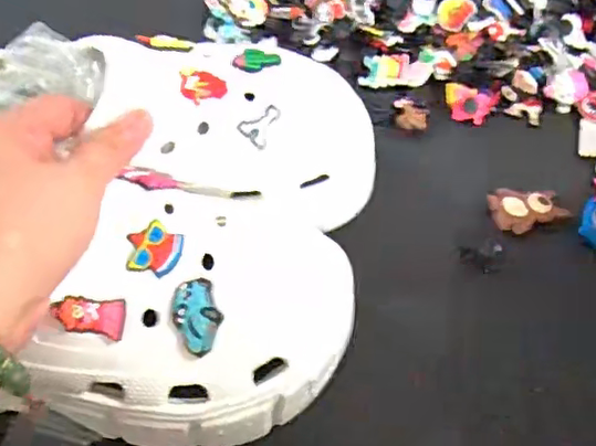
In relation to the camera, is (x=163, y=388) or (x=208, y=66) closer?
(x=163, y=388)

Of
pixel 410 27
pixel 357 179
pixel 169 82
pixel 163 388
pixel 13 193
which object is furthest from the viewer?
pixel 410 27

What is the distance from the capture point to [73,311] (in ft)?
0.94

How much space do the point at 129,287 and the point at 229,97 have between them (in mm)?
109

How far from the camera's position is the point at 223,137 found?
33.4 cm

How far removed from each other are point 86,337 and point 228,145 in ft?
0.38

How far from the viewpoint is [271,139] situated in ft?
1.09

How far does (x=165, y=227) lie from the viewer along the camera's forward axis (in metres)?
0.30

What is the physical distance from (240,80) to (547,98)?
8.74 inches

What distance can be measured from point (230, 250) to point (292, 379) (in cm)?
6.6

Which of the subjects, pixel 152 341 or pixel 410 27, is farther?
pixel 410 27

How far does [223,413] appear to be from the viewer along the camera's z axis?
29.9cm

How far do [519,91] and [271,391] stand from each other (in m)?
0.28

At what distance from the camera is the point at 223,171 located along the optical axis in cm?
34.2

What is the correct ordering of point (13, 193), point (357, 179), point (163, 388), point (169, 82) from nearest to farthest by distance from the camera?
point (13, 193) → point (163, 388) → point (169, 82) → point (357, 179)

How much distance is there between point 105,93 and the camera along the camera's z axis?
1.022 feet

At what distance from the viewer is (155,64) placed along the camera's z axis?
0.33 m

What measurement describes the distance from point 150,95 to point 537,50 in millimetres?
270

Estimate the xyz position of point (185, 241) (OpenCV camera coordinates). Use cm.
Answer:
(-5.2, 0.8, 30.5)

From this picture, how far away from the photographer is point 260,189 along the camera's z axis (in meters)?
0.35

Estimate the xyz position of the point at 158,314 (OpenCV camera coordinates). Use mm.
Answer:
(-63, 41, 296)

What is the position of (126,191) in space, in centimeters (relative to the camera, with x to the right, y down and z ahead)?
(-8.1, -1.5, 30.8)

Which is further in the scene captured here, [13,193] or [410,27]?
[410,27]
